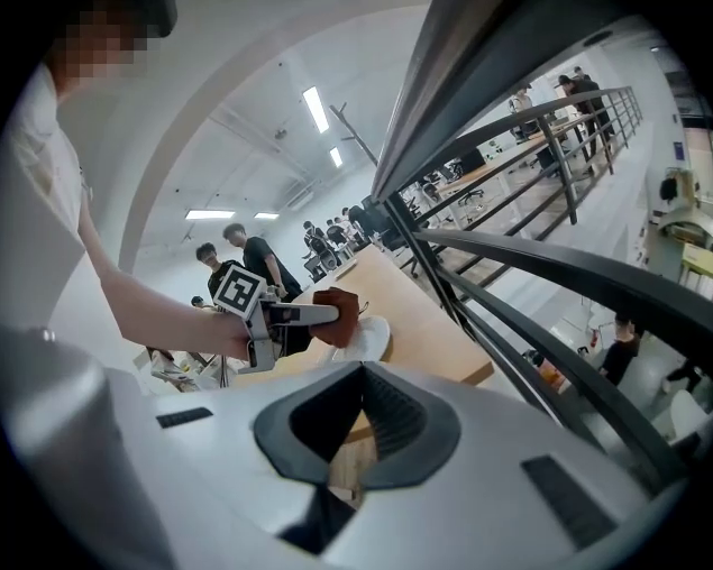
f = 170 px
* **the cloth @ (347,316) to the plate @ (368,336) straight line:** 2.1 in
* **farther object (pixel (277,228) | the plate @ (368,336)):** pixel (277,228)
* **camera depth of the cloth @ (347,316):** 11.0 in
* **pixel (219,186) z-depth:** 99.8 in
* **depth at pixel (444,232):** 16.0 in
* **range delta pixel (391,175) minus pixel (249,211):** -145.6 in
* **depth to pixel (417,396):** 2.4 in
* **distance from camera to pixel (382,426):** 3.0 in
